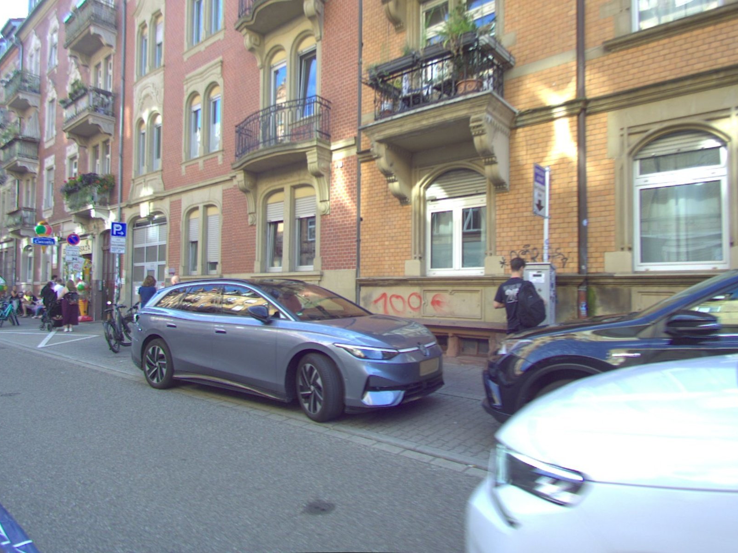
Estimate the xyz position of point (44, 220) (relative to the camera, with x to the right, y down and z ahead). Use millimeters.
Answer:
(-16618, -2820, 22892)

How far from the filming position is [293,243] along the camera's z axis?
1123 cm

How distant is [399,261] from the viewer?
9.13 metres

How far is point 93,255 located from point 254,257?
10.9 metres

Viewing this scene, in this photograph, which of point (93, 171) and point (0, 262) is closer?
point (93, 171)

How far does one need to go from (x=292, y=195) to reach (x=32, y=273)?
66.9 feet

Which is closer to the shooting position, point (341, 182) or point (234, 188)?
point (341, 182)

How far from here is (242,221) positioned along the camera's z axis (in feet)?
40.5

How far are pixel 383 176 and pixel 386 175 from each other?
82cm

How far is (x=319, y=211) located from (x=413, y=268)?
2.93 meters

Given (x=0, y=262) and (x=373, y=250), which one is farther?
(x=0, y=262)

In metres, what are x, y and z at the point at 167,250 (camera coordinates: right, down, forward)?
(-6.72, -0.84, 15.03)

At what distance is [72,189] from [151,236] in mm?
4142

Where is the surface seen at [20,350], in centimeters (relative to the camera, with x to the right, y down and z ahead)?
(-833, 173, 1067)

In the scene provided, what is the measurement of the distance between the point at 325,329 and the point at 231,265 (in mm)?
8588

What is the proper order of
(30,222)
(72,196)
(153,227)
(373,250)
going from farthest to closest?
(30,222)
(72,196)
(153,227)
(373,250)

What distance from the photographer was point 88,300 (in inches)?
792

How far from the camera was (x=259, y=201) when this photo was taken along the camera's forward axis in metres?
11.9

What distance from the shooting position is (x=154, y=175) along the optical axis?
15656mm

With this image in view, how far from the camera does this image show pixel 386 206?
368 inches

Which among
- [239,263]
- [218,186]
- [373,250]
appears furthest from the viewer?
[218,186]

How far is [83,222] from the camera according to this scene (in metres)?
19.1

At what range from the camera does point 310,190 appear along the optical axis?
10988 millimetres
